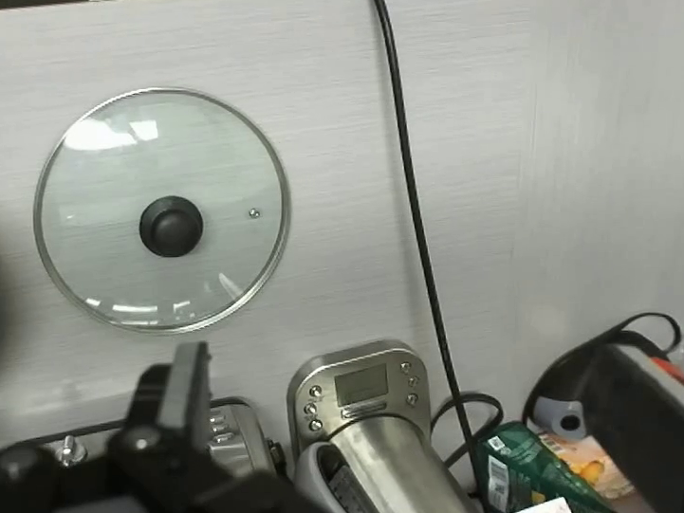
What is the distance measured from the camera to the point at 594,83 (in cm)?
77.5

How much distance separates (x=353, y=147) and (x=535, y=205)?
0.23 meters

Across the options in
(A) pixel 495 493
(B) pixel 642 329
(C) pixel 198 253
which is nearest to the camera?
(C) pixel 198 253

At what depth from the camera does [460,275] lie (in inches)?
31.58

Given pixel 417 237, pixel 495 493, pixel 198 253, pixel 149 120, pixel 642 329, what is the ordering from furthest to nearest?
pixel 642 329 → pixel 495 493 → pixel 417 237 → pixel 198 253 → pixel 149 120

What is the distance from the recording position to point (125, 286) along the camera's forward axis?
67.1 cm

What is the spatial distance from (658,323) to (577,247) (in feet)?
0.59

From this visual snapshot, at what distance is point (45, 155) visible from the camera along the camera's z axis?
60.1cm

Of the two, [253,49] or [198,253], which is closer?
[253,49]

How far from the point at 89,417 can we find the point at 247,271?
229mm

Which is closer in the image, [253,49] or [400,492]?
[253,49]

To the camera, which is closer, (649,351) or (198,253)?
(198,253)

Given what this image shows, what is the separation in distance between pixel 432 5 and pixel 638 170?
325 millimetres

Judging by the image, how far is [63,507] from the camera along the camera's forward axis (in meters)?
0.10

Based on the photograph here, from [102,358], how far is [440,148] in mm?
409

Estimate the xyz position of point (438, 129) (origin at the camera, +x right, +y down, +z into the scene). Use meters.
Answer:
(0.096, -0.128, 0.728)

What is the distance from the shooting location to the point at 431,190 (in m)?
0.75

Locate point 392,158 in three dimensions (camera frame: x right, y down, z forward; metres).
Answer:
(0.050, -0.099, 0.726)

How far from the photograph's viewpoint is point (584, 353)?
89.1 centimetres

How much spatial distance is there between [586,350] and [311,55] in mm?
507

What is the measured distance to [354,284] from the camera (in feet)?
2.50

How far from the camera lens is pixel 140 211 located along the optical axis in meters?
0.65

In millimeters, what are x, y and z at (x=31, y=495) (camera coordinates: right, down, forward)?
(-45, 35, 96)
